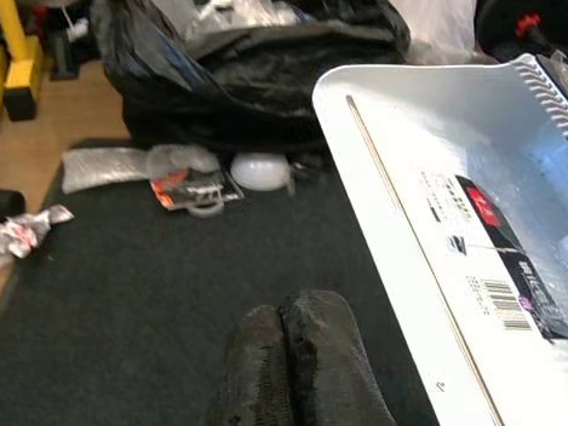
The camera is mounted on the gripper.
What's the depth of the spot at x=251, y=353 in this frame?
approximately 7.7 cm
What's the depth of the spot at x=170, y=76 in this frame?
approximately 69.0 cm
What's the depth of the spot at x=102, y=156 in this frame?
approximately 82.9 cm
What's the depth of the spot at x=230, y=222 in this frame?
approximately 75.0 cm
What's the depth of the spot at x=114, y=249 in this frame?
approximately 69.3 cm
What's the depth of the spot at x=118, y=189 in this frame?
approximately 79.4 cm
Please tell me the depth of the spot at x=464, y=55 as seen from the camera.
approximately 114.6 cm
